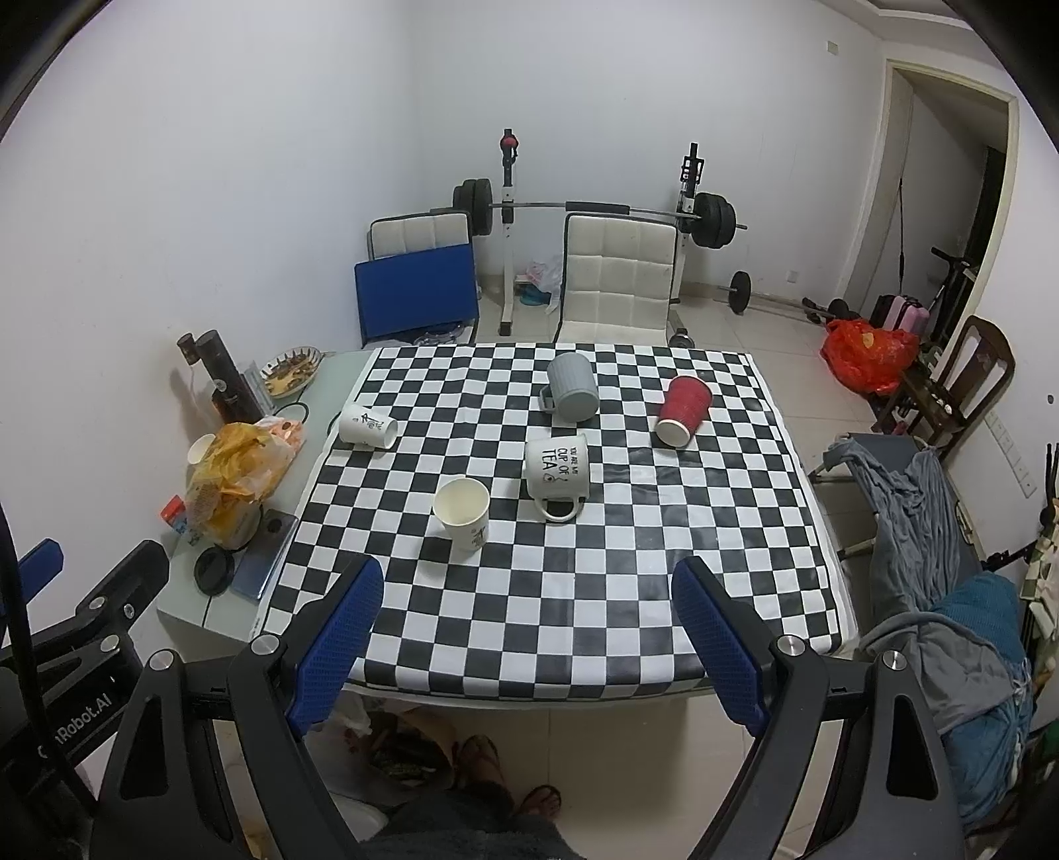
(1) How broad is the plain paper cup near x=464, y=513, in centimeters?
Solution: Something like 7.0 centimeters.
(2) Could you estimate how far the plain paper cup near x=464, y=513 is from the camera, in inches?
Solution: 20.9 inches from the camera.
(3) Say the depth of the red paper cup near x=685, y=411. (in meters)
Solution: About 0.672 meters.
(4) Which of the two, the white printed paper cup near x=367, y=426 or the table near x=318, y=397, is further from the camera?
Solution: I'd go with the table.
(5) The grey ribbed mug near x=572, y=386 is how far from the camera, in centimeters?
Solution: Estimated at 70.0 centimeters.
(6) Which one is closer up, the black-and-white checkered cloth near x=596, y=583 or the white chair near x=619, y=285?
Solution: The black-and-white checkered cloth is nearer the lens.
